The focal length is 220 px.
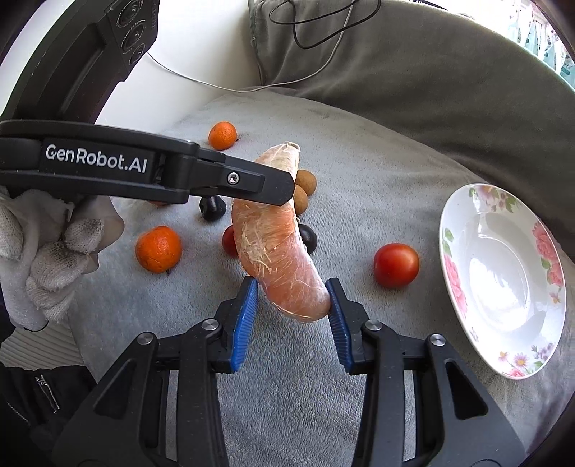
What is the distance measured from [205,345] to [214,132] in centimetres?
24.4

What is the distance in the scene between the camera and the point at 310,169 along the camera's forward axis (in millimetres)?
217

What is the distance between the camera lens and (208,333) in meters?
0.070

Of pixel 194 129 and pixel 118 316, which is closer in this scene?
pixel 118 316

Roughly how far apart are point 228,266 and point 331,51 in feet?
1.109

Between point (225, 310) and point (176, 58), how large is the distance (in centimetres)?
39.9

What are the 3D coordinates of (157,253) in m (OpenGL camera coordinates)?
(-0.097, -0.020, -0.143)

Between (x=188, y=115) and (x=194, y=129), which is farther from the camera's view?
(x=188, y=115)

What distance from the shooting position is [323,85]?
311 mm

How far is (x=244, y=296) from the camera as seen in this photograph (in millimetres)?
97

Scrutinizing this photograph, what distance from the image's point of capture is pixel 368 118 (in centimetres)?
29.6

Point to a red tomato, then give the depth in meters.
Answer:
[395, 265], 0.126 meters

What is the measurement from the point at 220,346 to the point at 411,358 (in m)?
0.069

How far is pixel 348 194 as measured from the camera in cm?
19.3

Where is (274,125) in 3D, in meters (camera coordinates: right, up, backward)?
(-0.019, 0.135, -0.275)

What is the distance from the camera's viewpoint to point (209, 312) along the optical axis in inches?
5.36

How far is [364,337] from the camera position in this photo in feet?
0.234

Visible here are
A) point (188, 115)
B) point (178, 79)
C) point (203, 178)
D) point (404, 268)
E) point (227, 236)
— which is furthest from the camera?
point (188, 115)
